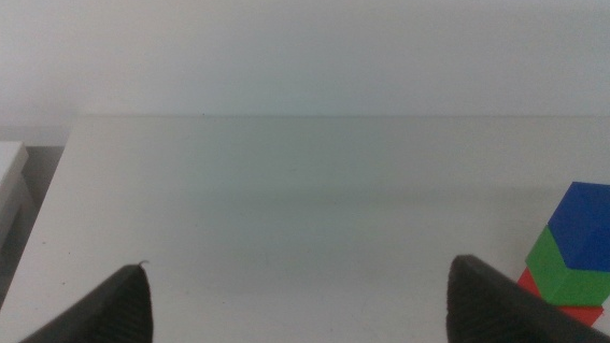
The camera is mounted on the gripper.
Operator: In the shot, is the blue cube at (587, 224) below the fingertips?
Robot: No.
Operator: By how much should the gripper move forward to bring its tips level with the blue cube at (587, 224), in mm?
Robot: Around 225 mm to go.
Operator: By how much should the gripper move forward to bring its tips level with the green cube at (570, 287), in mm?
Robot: Around 237 mm to go.
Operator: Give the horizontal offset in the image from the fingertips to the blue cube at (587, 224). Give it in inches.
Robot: 8.9 in right, more or less.
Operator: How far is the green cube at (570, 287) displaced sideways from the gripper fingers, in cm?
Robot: Something like 23.4 cm right.
